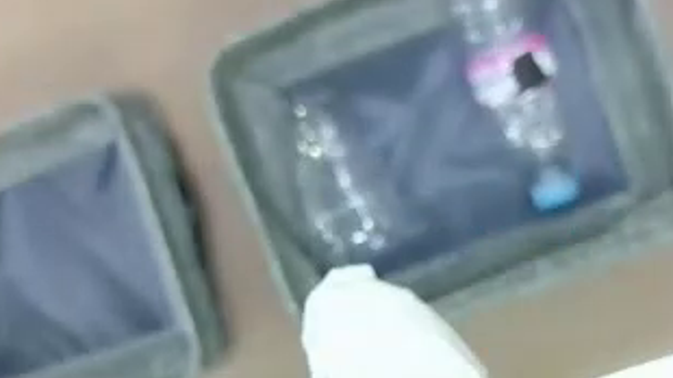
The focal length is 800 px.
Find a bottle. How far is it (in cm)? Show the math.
Location: (509, 57)
Opposite edges: (482, 103), (554, 67)
Apparent span = √((554 − 482)² + (103 − 67)²) = 80 px
True span ≈ 5.4 cm
Distance = focal length × true span ÷ apparent span = 800 × 5.4 ÷ 80 = 54.0 cm
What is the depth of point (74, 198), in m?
0.612
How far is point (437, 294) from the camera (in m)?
0.576
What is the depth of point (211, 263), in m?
0.609
